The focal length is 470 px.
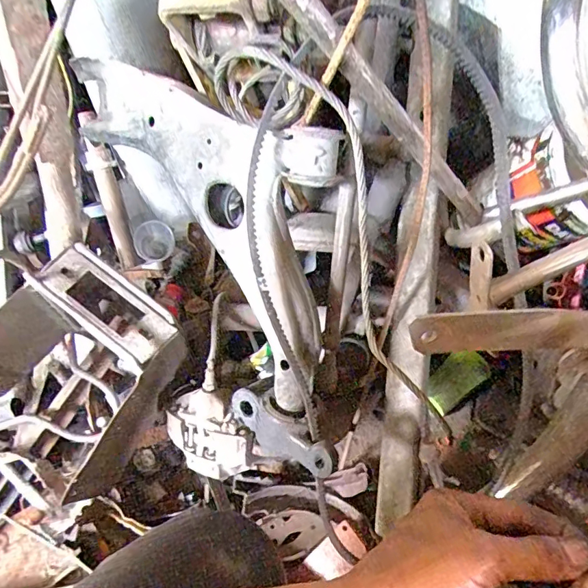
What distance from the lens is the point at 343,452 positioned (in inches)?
28.43

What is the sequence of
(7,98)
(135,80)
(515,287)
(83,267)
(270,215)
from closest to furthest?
(515,287)
(270,215)
(135,80)
(83,267)
(7,98)

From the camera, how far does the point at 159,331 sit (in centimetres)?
62.8

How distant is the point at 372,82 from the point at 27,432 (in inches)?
28.93

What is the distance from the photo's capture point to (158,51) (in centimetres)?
85.0

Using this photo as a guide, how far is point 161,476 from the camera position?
2.579 feet

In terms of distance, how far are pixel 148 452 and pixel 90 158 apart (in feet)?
1.661

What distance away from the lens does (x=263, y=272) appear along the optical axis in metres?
0.486

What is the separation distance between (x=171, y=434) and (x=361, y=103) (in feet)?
1.593

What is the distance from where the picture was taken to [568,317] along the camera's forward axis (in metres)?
0.339

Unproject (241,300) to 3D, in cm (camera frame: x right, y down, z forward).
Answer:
(-8.0, 1.2, 72.2)

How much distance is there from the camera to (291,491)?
0.707m

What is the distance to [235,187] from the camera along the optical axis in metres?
0.542

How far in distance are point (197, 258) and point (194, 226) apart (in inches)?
3.24

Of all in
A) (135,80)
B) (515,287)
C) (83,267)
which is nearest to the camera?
(515,287)

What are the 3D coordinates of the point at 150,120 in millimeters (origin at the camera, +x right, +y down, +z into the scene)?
(-166, -200, 568)

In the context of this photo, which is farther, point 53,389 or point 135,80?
point 53,389

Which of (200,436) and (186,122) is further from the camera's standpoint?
(200,436)

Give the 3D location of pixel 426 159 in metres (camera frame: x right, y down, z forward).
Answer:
(0.137, -0.137, 0.499)

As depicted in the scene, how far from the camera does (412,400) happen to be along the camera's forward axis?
61.4cm

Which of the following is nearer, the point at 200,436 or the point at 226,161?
the point at 226,161

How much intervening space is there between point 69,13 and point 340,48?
0.483 m

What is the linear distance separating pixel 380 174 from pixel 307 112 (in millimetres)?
173
